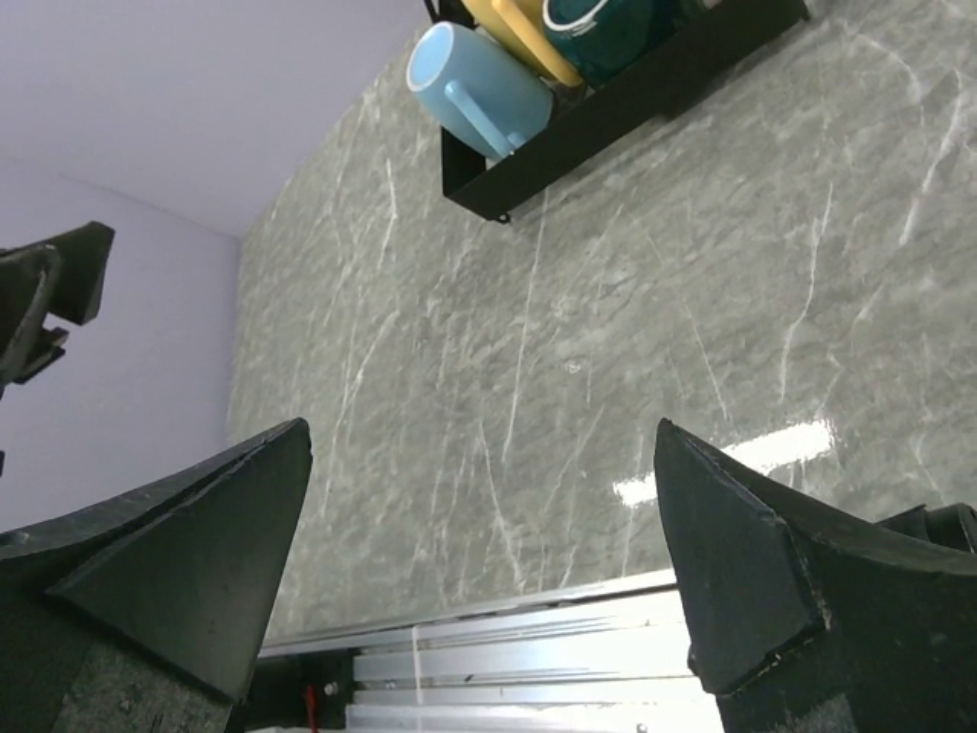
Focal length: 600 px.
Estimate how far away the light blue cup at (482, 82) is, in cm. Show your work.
Actual size ≈ 7.5 cm
Opposite edges: (445, 127), (506, 54)
Size in the image = √((506 - 445)² + (127 - 54)²) = 95 px
Depth = focal length × actual size / size in the image = 600 × 7.5 / 95 = 47.4 cm
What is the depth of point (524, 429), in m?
0.484
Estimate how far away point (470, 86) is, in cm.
46.0
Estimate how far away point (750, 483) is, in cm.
10.2
